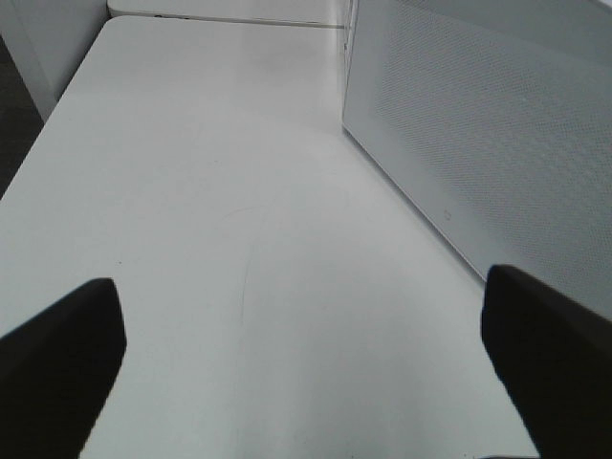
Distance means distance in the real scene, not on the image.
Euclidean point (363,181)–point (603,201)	0.25 meters
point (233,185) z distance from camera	0.49 meters
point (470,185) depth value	0.39 meters
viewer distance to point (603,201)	0.29 meters
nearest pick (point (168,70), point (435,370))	Point (435,370)
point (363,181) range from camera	0.50 meters
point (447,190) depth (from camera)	0.42 meters
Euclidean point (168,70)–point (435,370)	0.48 meters
